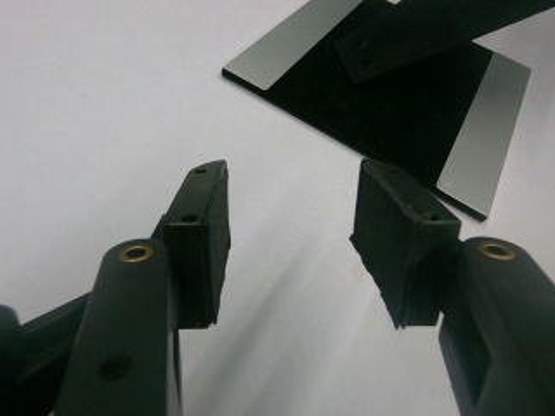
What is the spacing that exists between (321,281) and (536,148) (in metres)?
0.18

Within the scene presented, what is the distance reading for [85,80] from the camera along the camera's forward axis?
192 millimetres

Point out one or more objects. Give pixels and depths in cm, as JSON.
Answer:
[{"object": "plate", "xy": [413, 104], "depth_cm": 22.8}]

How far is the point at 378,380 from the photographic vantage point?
13.6 centimetres

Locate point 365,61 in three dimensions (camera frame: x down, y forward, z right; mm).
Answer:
(-90, 231, 53)

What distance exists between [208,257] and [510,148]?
21.9 centimetres

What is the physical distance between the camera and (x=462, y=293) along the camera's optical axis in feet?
0.24

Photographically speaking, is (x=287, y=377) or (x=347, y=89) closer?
(x=287, y=377)

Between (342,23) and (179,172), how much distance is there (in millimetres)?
175

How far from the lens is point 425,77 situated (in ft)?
0.81

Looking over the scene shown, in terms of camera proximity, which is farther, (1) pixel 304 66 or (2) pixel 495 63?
(2) pixel 495 63

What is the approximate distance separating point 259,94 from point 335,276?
0.11 meters

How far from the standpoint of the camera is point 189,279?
0.08 m

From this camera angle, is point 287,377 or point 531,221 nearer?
point 287,377

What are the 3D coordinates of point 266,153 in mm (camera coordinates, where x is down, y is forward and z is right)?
(-27, 188, -6)

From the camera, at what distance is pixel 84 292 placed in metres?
0.13

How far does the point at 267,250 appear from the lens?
0.16 meters

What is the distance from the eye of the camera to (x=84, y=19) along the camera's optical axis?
0.22 meters
